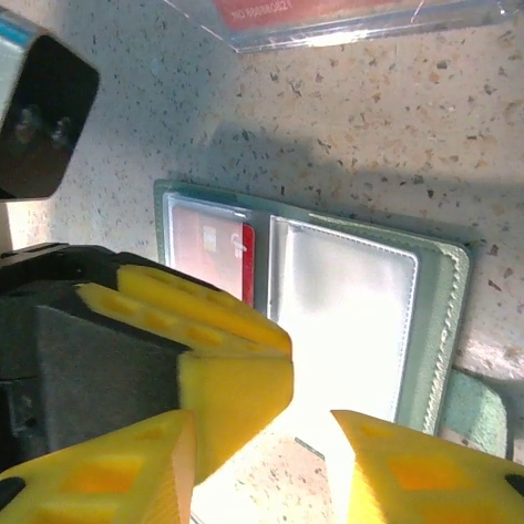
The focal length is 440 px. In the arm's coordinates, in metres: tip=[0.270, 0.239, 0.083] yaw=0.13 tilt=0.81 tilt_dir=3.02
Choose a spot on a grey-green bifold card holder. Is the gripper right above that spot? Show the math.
Grey-green bifold card holder: pixel (367, 298)
Where the gripper would land: (410, 335)
Gap right in the picture: about -0.017 m
Gap up in the picture: about 0.008 m
Picture right, in the arm's axes = (cos(yaw), sin(yaw)) = (cos(0.13), sin(0.13)) = (0.992, 0.130)
Picture up, in the arm's axes = (-sin(yaw), cos(yaw)) = (-0.130, 0.992)
Move = gap right * picture right + gap up * picture up = -0.017 * (0.992, 0.130) + 0.008 * (-0.130, 0.992) = (-0.018, 0.006) m
Target = tip + move = (0.270, 0.239) + (-0.018, 0.006) = (0.252, 0.245) m
Length of the move = sqrt((-0.018)^2 + 0.006^2) = 0.019 m
Lined up (within 0.02 m)? 0.019 < 0.02, so yes
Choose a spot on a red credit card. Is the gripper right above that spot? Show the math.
Red credit card: pixel (212, 246)
Where the gripper would land: (410, 335)
Gap right in the picture: about -0.092 m
Gap up in the picture: about 0.016 m
Picture right, in the arm's axes = (cos(yaw), sin(yaw)) = (cos(0.13), sin(0.13)) = (0.992, 0.130)
Picture up, in the arm's axes = (-sin(yaw), cos(yaw)) = (-0.130, 0.992)
Move = gap right * picture right + gap up * picture up = -0.092 * (0.992, 0.130) + 0.016 * (-0.130, 0.992) = (-0.093, 0.004) m
Target = tip + move = (0.270, 0.239) + (-0.093, 0.004) = (0.177, 0.243) m
Length of the move = sqrt((-0.093)^2 + 0.004^2) = 0.093 m
Lined up (within 0.02 m)? 0.093 >= 0.02, so no
